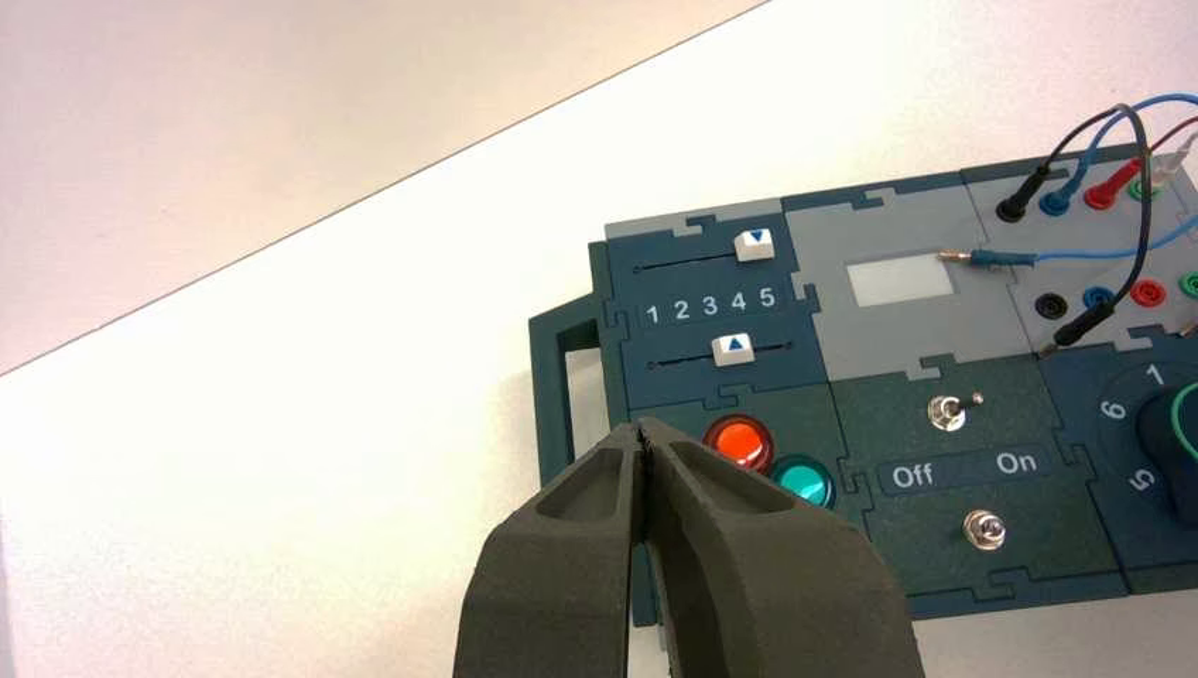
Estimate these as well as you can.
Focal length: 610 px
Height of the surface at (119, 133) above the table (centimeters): 13
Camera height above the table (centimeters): 38
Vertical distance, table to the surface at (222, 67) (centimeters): 14
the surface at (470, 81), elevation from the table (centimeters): 6
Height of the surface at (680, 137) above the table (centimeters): 0
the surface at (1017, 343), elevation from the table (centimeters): 9
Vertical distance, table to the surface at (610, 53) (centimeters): 2
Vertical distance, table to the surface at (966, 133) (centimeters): 0
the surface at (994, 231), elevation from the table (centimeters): 9
